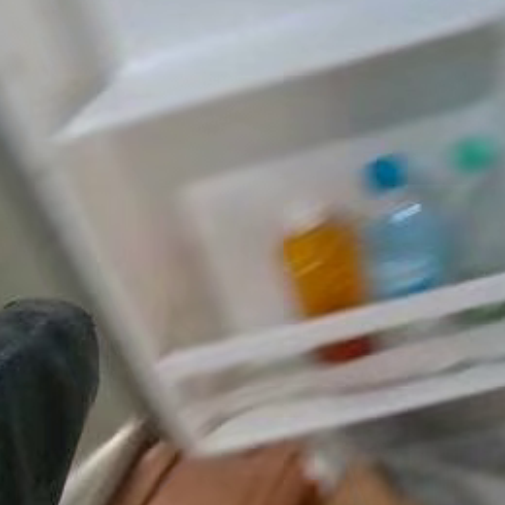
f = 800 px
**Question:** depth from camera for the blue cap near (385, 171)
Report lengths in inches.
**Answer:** I'd say 23.4 inches.

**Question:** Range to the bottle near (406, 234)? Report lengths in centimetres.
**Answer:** Somewhere near 61.8 centimetres.

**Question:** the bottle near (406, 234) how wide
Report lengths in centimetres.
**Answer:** 6.1 centimetres or so.

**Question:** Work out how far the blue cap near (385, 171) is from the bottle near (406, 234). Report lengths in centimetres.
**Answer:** Somewhere around 5.4 centimetres.

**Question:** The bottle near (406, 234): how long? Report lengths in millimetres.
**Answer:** It measures roughly 104 millimetres.

